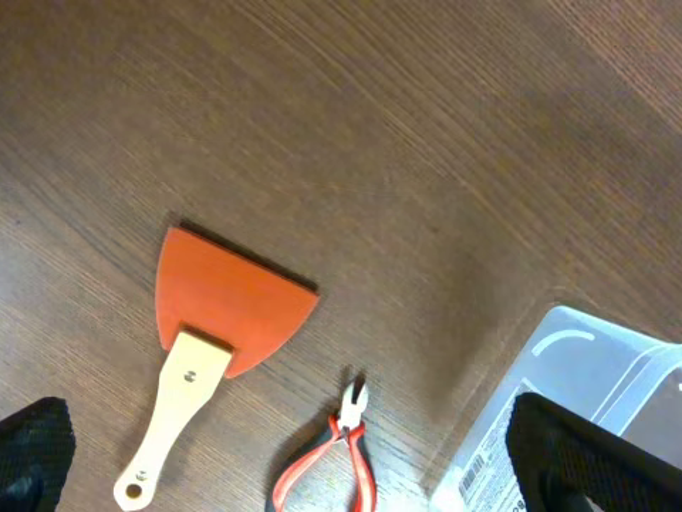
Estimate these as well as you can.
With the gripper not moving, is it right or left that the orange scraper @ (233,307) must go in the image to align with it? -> Right
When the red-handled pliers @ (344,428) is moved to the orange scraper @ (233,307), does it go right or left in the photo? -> Left
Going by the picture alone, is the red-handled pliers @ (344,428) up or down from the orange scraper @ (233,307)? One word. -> Down
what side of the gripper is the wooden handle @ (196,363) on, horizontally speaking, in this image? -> Left
